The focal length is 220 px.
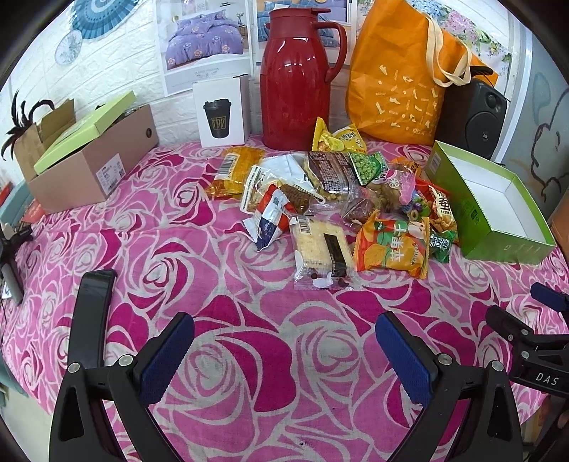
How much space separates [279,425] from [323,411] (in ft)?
0.122

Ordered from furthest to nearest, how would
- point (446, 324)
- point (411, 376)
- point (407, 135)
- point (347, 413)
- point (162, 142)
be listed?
point (162, 142)
point (407, 135)
point (446, 324)
point (347, 413)
point (411, 376)

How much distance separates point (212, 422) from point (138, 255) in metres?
0.214

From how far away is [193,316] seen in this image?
18.8cm

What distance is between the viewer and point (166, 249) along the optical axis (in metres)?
0.240

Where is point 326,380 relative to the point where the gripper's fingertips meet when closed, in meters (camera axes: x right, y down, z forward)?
(0.034, 0.073, 0.024)

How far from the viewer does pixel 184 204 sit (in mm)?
283

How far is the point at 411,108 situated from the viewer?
1.085ft

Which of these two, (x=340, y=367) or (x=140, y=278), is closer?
(x=340, y=367)

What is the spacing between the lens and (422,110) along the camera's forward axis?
334 millimetres

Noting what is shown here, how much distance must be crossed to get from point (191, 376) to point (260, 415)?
0.221 feet

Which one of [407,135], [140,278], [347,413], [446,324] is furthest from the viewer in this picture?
[407,135]

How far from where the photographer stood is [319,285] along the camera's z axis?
0.202 m

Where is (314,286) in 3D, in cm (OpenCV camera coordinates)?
(2.8, 3.6, 21.0)

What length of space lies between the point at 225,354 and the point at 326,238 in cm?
14.7

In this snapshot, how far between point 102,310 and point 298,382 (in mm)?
229

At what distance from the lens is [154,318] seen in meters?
0.185

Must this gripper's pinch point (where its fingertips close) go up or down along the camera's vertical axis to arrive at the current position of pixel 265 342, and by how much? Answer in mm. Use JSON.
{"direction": "down", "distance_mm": 45}

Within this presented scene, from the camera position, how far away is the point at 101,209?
0.951 feet

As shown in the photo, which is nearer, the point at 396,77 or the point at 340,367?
the point at 340,367

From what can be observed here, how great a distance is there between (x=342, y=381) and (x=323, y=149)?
321mm

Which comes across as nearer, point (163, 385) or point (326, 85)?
point (163, 385)

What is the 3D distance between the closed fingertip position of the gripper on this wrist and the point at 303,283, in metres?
0.083

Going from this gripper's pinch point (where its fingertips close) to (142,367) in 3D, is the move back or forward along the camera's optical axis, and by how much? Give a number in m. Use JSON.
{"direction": "back", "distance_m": 0.072}

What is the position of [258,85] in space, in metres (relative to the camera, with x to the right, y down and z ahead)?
(-0.060, -0.359, 0.379)

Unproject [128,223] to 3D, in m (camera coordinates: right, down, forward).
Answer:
(-0.236, -0.038, 0.267)

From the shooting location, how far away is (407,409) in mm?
130
